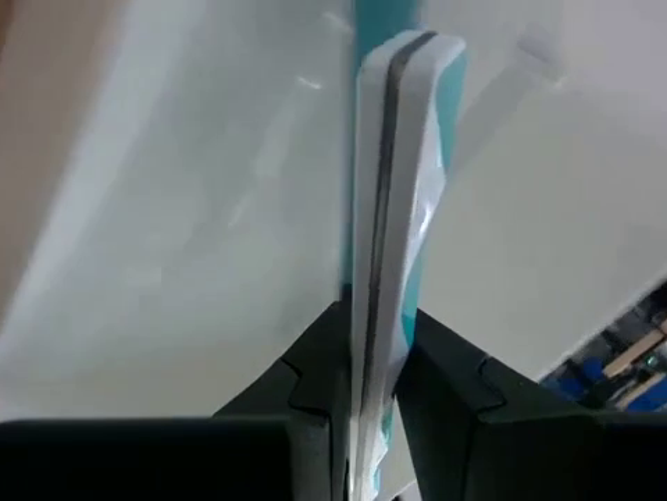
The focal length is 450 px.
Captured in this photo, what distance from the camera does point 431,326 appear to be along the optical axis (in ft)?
0.298

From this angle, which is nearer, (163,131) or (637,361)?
(163,131)

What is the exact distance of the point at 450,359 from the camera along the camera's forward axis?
0.250 ft

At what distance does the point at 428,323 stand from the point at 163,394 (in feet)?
0.380

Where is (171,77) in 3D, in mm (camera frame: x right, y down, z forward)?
(-34, -37, 96)

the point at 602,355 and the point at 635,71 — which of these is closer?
the point at 635,71

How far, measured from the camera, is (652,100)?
11.4 cm

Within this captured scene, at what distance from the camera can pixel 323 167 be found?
13.7cm

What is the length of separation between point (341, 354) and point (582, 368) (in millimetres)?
3130

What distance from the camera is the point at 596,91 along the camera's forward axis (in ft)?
0.403

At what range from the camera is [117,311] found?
137 millimetres

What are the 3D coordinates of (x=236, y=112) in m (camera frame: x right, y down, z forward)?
(-0.023, -0.034, 0.110)

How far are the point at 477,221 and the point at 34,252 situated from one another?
0.400ft

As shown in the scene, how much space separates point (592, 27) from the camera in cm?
11.5

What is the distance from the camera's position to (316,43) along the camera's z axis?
0.348 ft

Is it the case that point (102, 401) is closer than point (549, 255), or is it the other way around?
point (549, 255)

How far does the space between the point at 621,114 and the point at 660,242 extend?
0.035m

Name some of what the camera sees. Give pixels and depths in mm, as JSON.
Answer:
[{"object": "white tub", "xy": [146, 237], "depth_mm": 124}, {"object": "slim teal-and-white utensil", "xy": [395, 196], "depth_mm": 63}]
